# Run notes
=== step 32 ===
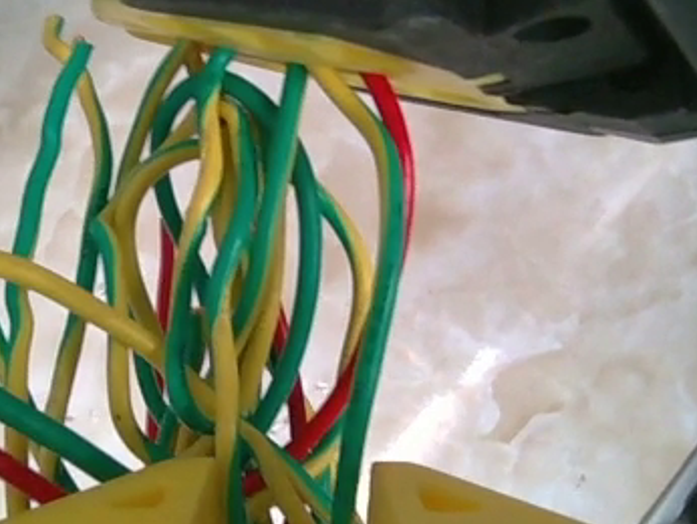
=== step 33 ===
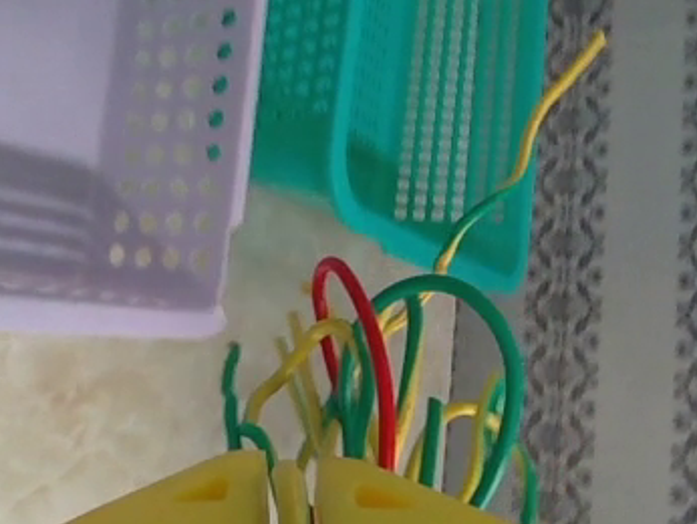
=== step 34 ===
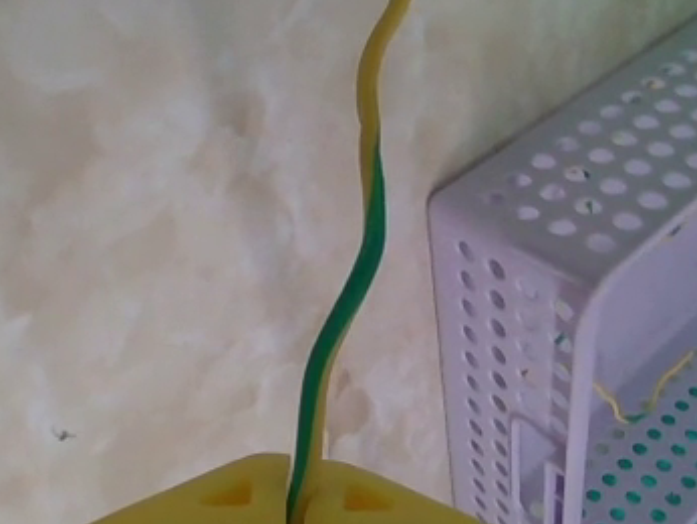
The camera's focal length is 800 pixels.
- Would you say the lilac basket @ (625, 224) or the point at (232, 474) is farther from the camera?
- the lilac basket @ (625, 224)
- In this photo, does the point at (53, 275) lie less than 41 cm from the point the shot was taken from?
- yes
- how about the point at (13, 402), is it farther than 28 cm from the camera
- no
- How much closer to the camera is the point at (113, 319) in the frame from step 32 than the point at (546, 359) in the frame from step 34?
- 18.4 cm
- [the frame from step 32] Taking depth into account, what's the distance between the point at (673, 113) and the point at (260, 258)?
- roughly 5.1 cm
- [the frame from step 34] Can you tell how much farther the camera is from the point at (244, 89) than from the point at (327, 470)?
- roughly 14.0 cm
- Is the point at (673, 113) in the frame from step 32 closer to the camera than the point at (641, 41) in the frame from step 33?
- yes
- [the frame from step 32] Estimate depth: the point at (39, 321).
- roughly 26.5 cm
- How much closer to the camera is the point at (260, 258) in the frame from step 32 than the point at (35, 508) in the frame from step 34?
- 14.2 cm
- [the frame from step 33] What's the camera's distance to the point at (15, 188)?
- roughly 31.5 cm
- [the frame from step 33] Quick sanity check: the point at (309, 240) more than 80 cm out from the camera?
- no
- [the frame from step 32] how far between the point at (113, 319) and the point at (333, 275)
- roughly 19.9 cm
